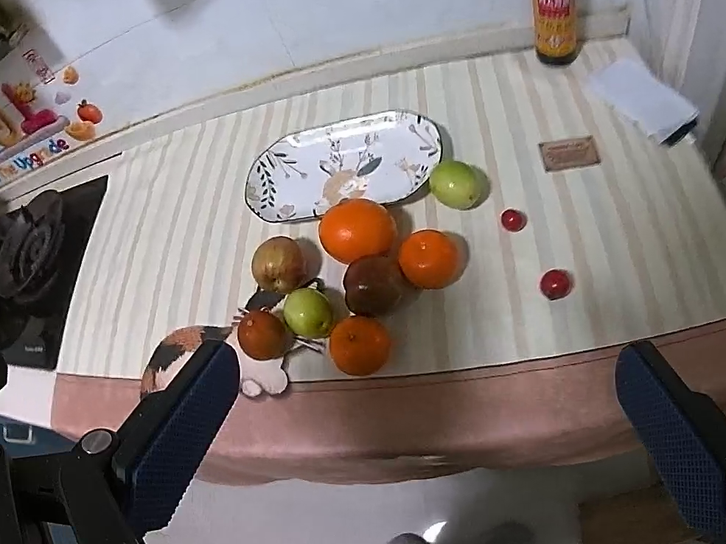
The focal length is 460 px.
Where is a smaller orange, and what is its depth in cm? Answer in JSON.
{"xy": [427, 256], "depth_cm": 46.7}
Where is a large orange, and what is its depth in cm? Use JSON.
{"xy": [357, 226], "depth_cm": 48.7}
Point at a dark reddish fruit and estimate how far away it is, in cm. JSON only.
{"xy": [554, 283], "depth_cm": 45.1}
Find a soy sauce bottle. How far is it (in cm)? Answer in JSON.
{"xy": [554, 13], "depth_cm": 57.1}
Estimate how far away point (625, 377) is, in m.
0.104
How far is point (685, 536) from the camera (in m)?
0.702
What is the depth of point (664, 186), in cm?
50.4
